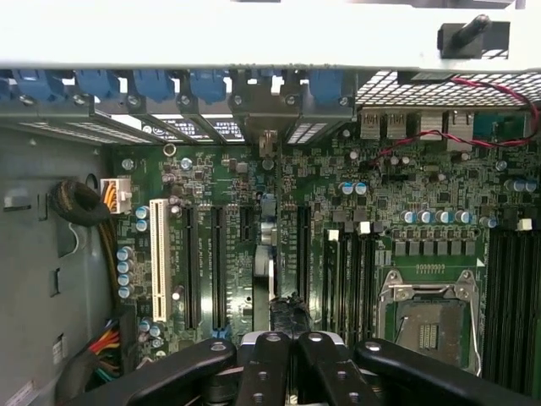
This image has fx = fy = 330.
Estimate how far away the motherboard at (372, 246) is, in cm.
24.3
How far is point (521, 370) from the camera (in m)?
0.252
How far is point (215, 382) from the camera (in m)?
0.092
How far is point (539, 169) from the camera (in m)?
0.243
